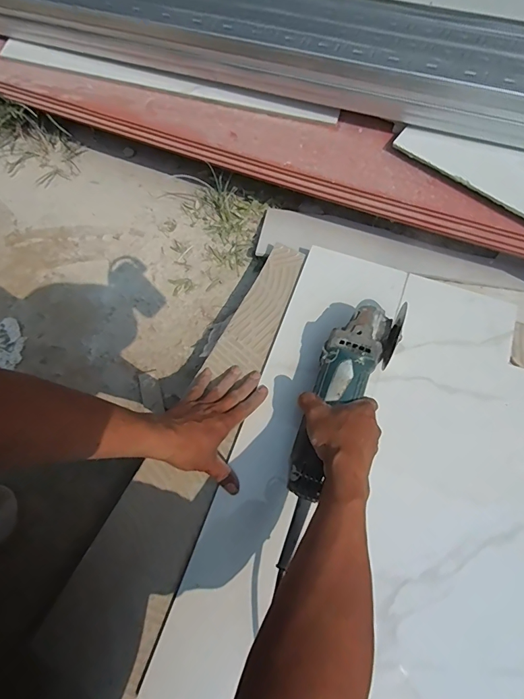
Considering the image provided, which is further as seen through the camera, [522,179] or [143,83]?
[143,83]

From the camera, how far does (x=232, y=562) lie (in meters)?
0.472

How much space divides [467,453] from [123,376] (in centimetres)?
51.0

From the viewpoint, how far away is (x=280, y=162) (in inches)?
23.30

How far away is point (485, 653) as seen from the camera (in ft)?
1.432

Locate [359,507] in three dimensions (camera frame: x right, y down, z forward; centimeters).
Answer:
(8.2, 13.2, 33.7)

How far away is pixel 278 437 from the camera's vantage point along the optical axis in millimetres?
508

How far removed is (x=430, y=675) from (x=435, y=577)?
0.300 feet

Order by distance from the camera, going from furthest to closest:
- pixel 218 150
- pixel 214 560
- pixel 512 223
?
pixel 218 150, pixel 512 223, pixel 214 560

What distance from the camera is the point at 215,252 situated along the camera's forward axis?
2.336 feet

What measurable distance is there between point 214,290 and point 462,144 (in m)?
0.448

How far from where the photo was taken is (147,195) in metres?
0.766

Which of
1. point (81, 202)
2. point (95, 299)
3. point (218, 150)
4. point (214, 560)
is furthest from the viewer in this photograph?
point (81, 202)

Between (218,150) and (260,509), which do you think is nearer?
(260,509)

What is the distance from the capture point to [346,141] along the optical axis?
0.591 metres

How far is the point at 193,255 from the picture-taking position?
0.712 m

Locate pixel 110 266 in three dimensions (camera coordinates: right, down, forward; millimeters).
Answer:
(-277, -154, 717)

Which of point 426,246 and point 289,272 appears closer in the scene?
point 289,272

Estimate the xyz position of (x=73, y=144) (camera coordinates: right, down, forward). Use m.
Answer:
(-0.389, -0.425, 0.798)

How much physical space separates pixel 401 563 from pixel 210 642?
229mm

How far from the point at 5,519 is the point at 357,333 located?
0.533m

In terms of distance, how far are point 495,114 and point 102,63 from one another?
634 mm

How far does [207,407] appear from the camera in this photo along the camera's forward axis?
49.2 centimetres
